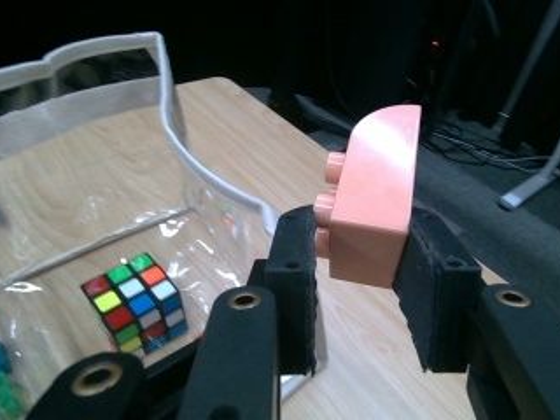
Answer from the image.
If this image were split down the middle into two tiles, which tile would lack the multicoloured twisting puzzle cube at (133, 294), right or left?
Right
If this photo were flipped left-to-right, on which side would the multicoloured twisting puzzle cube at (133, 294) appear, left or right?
Right
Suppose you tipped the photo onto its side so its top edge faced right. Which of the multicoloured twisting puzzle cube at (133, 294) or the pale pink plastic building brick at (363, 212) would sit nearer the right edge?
The pale pink plastic building brick
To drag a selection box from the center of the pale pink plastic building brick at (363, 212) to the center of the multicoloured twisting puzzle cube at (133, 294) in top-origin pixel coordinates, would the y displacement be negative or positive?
Positive
